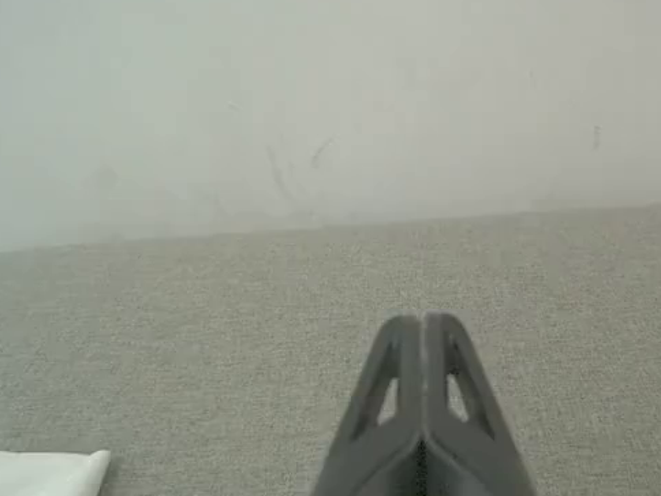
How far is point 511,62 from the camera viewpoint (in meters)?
0.49

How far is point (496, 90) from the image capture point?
1.669 feet

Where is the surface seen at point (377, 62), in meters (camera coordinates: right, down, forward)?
(0.035, -0.139, 0.505)

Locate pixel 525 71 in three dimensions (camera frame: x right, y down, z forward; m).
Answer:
(0.148, -0.135, 0.497)

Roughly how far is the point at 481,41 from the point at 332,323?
266 mm

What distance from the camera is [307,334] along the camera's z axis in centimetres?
33.3

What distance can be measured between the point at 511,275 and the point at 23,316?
0.871 feet

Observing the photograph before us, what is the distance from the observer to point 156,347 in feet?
1.13

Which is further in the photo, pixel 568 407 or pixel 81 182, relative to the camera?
pixel 81 182

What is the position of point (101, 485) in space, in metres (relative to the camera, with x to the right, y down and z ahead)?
(-0.087, 0.092, 0.278)

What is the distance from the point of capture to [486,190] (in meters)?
0.56

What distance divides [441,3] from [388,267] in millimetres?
217

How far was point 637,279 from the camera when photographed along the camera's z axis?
1.076ft

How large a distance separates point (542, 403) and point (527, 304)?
2.74 inches

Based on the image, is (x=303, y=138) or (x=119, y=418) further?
(x=303, y=138)

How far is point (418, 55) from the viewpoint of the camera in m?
0.50

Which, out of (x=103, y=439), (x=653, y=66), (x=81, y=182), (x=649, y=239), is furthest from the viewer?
(x=81, y=182)

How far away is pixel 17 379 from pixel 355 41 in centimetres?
31.0

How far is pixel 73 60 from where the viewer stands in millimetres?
525

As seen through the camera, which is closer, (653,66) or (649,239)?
(649,239)

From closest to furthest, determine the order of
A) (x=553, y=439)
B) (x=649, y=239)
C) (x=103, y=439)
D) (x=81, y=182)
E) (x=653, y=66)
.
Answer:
(x=553, y=439) → (x=103, y=439) → (x=649, y=239) → (x=653, y=66) → (x=81, y=182)

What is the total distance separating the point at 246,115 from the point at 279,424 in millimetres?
312

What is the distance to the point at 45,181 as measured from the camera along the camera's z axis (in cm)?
58.8
